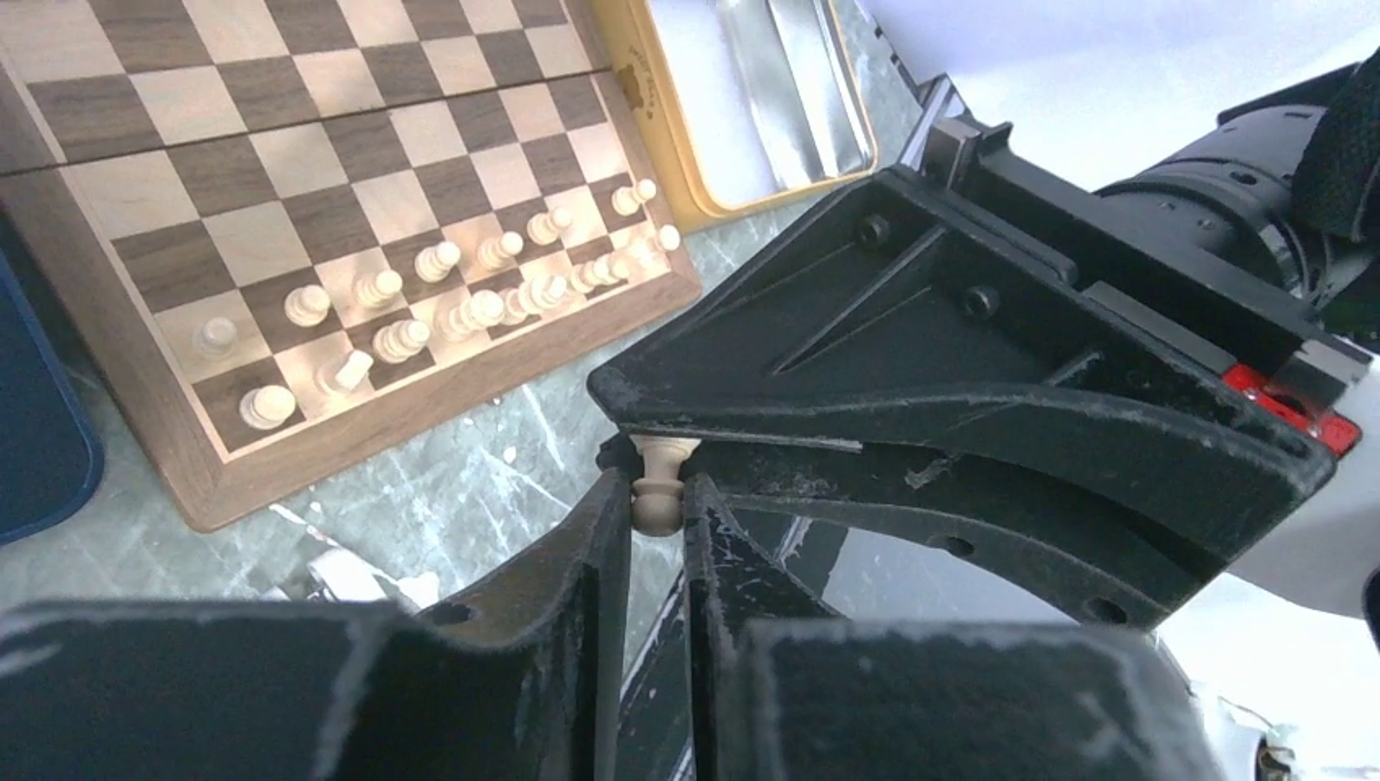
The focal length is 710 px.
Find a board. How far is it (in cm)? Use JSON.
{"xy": [179, 228], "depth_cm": 27.3}
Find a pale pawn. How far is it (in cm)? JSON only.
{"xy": [438, 259], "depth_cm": 31.5}
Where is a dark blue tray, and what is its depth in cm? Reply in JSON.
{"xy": [49, 448], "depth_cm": 23.6}
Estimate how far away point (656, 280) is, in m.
0.419
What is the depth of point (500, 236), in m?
0.341
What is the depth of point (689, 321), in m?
0.150
